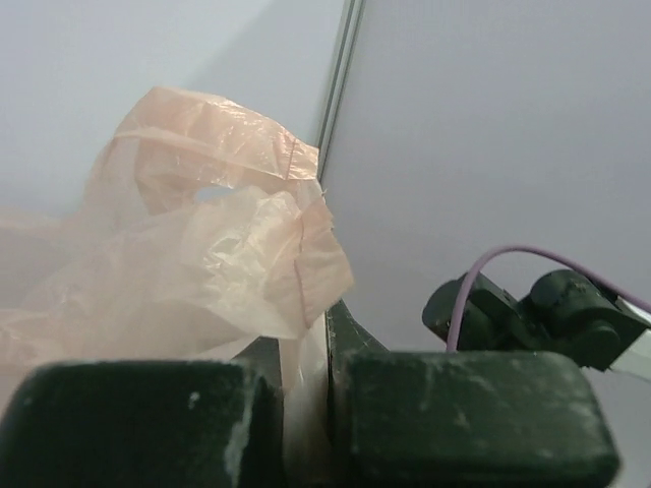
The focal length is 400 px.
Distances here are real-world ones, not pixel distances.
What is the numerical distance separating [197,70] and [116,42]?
0.134m

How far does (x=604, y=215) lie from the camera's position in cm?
68.1

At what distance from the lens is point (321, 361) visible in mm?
82

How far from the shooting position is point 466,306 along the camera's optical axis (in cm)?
35.8

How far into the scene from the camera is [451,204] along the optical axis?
0.819 metres

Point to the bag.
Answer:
[204, 264]

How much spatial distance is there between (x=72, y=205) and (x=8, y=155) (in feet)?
0.310

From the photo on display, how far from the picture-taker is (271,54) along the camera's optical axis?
730 mm

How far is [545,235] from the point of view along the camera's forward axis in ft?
2.419

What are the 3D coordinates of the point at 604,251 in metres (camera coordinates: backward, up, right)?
(-0.694, -0.010, 0.489)

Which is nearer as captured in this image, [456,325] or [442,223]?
[456,325]

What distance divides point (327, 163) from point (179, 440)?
3.117 ft

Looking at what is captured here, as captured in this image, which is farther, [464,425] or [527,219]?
[527,219]

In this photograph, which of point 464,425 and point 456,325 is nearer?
point 464,425

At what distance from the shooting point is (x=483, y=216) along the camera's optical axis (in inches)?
31.08

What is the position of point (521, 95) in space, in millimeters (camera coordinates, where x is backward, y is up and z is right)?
(-704, 269, 347)

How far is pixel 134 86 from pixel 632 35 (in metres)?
0.742

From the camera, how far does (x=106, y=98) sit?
51.9 cm
